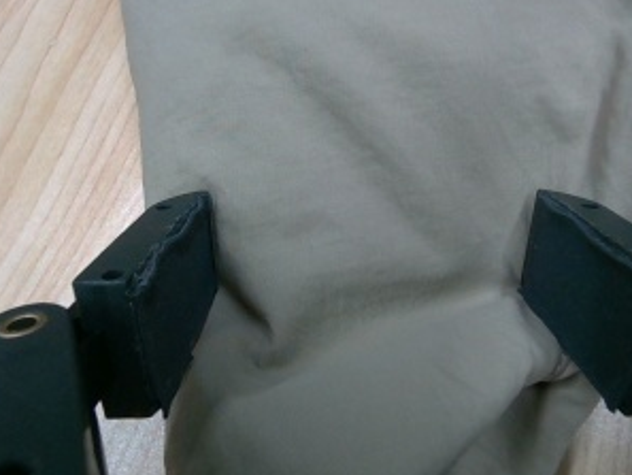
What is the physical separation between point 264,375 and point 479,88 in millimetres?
89

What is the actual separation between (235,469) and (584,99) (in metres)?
0.117

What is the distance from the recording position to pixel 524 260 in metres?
0.098

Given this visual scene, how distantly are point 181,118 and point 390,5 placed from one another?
0.231ft

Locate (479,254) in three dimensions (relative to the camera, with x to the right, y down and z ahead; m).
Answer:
(0.037, 0.004, 0.101)

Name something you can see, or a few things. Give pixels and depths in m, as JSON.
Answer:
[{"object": "cloth", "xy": [388, 192], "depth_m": 0.109}]

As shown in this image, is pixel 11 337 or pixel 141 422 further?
pixel 141 422

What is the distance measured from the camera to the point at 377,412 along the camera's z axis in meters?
0.089

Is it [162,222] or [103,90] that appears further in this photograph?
[103,90]

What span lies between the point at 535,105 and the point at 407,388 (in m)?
0.077

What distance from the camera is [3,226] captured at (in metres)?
0.136

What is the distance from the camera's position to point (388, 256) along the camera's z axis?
102mm

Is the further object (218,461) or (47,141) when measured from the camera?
(47,141)

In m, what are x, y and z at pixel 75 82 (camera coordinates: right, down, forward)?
(-0.080, -0.052, 0.157)

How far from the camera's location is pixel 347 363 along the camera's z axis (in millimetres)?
95

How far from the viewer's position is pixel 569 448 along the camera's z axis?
0.083 meters

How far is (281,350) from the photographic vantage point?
9.8cm

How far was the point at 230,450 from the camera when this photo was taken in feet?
0.297
